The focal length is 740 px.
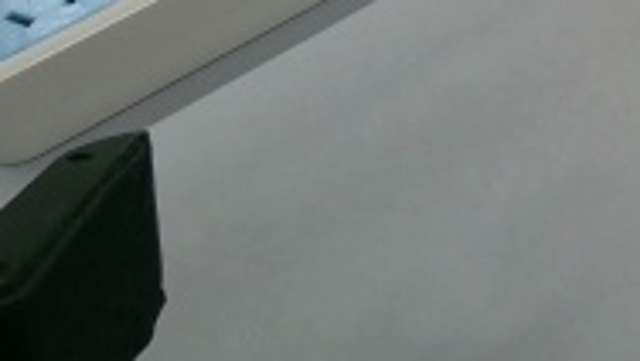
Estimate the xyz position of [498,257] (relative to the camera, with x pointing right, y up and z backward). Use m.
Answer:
(0.039, -0.016, -0.160)

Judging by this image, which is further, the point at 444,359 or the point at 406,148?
the point at 406,148

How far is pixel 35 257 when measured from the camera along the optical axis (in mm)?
72

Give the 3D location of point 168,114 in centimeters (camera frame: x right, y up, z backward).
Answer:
(-3.9, 1.7, -19.3)

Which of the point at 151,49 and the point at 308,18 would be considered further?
the point at 308,18

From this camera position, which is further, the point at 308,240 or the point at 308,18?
the point at 308,18

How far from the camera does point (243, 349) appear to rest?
0.514 feet

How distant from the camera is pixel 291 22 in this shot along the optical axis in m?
0.205

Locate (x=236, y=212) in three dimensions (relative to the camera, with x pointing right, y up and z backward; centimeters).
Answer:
(-1.9, -0.7, -17.6)

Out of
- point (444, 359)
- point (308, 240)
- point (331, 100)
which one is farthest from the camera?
point (331, 100)

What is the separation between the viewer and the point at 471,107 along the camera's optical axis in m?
0.185

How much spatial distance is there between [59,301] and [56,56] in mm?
111

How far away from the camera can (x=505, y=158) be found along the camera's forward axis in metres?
0.175

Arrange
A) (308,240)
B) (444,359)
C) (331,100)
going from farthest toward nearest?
(331,100) → (308,240) → (444,359)

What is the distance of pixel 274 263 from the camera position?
167 millimetres

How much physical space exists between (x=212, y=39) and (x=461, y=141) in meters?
0.068

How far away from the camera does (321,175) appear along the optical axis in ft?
0.586

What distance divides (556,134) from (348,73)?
0.183 feet

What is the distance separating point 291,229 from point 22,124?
0.224 feet

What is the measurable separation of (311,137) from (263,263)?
0.036 meters

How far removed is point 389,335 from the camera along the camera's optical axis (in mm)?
154

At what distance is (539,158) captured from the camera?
173 mm

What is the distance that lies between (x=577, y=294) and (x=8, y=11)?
145 millimetres
